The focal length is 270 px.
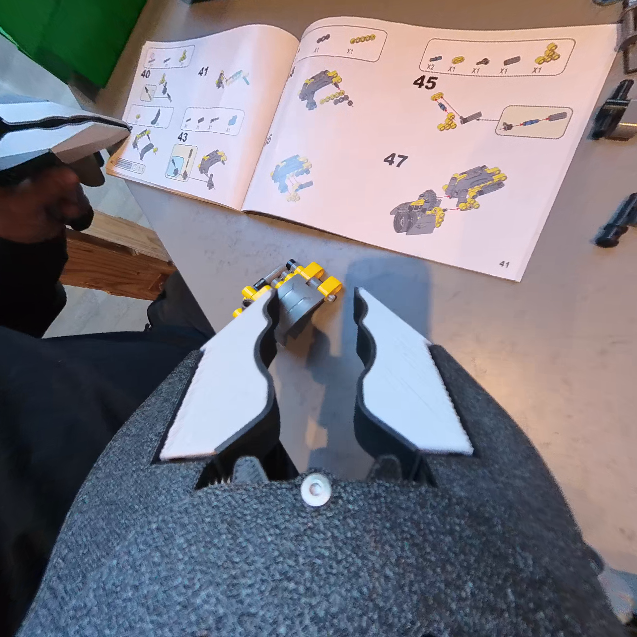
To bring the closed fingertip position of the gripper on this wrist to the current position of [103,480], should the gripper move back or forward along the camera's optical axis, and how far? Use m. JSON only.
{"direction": "back", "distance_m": 0.097}

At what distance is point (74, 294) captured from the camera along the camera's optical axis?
1.48 meters

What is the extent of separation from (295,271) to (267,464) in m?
0.13

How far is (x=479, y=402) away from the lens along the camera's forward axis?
0.07 metres

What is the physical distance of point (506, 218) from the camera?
13.5 centimetres

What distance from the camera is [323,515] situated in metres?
0.05

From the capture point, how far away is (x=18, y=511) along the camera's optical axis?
15.4 centimetres

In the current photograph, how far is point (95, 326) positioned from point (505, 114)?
1.76 meters

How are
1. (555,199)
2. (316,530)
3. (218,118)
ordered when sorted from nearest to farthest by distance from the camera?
1. (316,530)
2. (555,199)
3. (218,118)

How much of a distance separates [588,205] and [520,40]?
96 mm

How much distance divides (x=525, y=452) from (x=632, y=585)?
0.12 meters

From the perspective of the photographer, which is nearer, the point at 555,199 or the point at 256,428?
the point at 256,428

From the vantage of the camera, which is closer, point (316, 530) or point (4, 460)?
point (316, 530)

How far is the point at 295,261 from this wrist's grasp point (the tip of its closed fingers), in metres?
0.04

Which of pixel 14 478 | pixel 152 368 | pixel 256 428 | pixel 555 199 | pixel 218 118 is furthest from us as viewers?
pixel 152 368

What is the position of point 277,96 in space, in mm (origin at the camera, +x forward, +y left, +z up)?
(195, 30, 161)

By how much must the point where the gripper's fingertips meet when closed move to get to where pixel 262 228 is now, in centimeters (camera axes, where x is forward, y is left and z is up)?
(4.1, 4.0, 5.1)

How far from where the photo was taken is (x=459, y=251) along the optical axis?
0.468 feet

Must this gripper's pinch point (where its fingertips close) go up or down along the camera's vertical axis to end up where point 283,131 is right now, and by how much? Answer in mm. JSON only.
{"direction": "up", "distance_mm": 110}

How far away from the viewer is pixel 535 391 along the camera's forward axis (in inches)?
4.95

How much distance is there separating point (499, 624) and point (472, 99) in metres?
0.20

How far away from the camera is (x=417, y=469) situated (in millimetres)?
64

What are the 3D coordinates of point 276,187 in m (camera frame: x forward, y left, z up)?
(0.176, 0.028, 0.086)

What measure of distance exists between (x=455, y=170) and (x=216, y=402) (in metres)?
0.16

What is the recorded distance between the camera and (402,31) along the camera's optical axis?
0.517 feet

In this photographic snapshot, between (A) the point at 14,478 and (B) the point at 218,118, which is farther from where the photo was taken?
(B) the point at 218,118

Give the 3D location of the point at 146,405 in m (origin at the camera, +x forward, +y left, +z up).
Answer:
(0.073, 0.047, -0.024)
